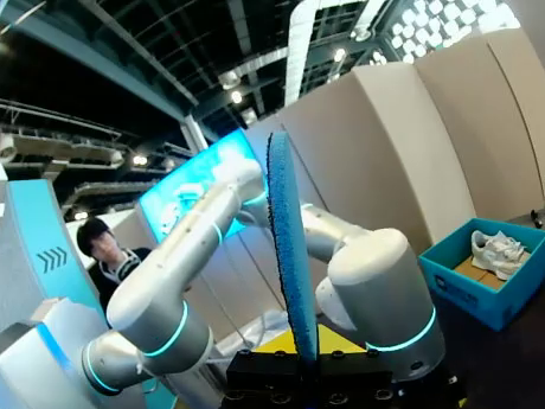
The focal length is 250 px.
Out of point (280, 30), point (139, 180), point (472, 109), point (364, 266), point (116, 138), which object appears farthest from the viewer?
point (139, 180)

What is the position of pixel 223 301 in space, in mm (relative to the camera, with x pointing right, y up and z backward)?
(-463, -854, -2094)

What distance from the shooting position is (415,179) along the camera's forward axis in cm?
161.6

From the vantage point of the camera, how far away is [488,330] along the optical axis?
0.398m

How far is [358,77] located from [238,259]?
1.775m

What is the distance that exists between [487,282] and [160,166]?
762.1 cm

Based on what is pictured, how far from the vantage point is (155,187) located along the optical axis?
6.038ft

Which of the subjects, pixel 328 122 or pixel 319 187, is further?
pixel 319 187

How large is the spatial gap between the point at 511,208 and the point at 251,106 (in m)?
7.082

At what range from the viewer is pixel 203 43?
14.615ft

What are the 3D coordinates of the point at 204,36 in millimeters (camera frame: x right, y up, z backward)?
(-1540, 3513, -4210)

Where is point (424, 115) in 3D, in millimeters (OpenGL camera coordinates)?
(1228, 792, -1716)

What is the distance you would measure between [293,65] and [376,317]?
644.9cm

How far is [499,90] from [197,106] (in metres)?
6.582

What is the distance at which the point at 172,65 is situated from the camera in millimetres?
4628

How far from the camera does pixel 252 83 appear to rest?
6282mm

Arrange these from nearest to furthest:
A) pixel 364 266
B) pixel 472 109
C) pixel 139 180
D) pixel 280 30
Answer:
pixel 364 266 → pixel 472 109 → pixel 280 30 → pixel 139 180

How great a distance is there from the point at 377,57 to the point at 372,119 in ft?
17.133

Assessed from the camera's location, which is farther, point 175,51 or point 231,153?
point 175,51

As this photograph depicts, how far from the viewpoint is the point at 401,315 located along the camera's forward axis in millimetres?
206

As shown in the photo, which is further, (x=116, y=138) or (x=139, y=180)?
(x=139, y=180)

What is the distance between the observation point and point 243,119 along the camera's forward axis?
7380 mm

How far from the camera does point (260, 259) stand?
2.183m
